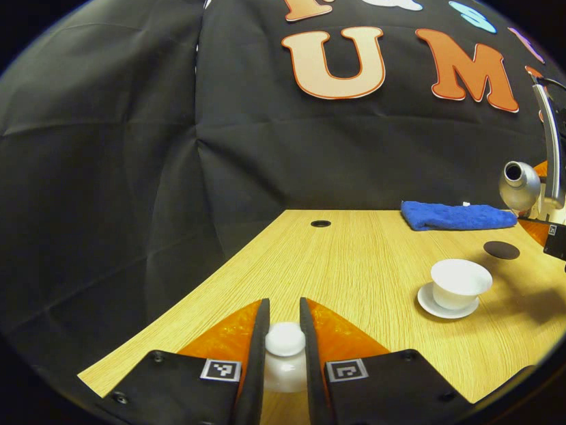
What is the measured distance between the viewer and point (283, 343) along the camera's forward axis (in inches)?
3.44

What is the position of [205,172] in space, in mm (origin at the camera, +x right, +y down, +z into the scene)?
(-254, -150, 679)

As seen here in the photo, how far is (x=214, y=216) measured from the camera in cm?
74.3

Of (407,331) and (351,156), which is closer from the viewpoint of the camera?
(407,331)

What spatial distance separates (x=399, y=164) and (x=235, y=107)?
54.2 cm

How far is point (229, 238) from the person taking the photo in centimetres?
77.7

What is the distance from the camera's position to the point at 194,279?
2.076 feet

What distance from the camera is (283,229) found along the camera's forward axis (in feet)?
1.946

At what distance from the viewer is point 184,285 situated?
58.6 cm

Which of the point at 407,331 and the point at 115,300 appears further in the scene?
the point at 115,300

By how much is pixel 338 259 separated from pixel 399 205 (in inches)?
14.77

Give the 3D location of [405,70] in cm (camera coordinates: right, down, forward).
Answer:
(36.3, -47.7, 43.7)

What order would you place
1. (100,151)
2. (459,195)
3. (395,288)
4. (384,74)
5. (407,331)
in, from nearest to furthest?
(407,331)
(395,288)
(100,151)
(384,74)
(459,195)

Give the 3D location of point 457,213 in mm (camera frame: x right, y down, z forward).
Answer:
(493, 4, 473)

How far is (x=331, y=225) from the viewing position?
0.586 meters

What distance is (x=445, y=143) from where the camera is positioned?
497 millimetres

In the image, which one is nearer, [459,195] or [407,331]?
[407,331]

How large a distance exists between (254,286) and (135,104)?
0.533 m

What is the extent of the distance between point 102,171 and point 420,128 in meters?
0.824

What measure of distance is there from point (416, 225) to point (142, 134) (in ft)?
2.387

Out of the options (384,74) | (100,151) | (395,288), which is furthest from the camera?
(384,74)

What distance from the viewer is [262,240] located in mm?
526

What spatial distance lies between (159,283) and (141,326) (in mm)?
154
